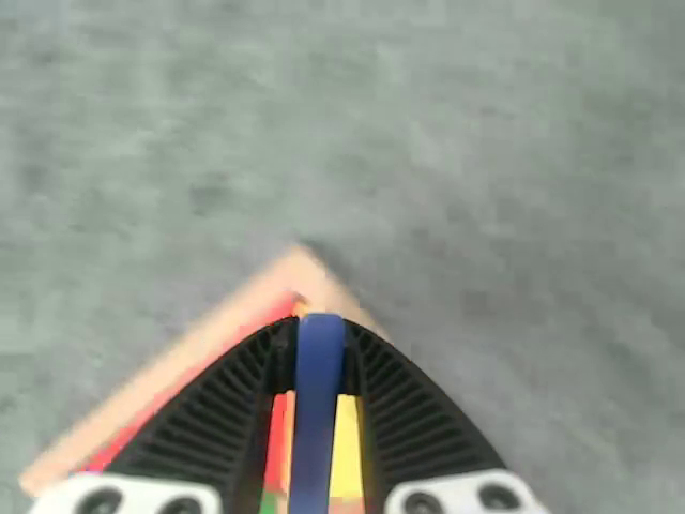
- At what distance from the camera does the tray near x=204, y=343 appear?
- 15 centimetres.
- Tell me how far into the scene the spot at x=605, y=301 sits, measured from the camera.
- 16 centimetres.
- Find the distance between the spot at x=122, y=95 and the camera.
- 14 centimetres.
- Distance of the spot at x=511, y=170 from the lens?
- 15 centimetres.
